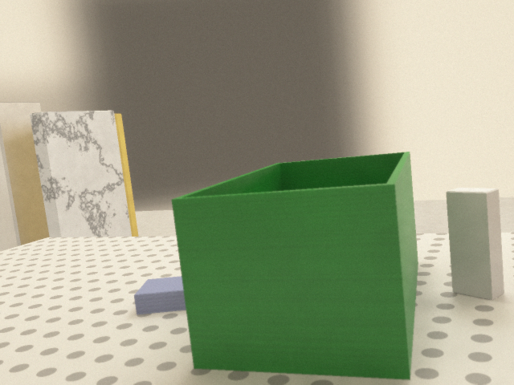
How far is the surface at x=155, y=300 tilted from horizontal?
90°
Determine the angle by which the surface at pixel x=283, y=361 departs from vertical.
0°
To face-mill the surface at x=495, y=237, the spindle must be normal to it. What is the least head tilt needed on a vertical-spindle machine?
90°
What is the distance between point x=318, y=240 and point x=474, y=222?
140 mm
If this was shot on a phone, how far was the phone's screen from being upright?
7°
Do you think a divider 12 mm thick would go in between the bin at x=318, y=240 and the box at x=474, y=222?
Yep
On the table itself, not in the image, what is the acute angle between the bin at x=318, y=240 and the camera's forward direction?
19°
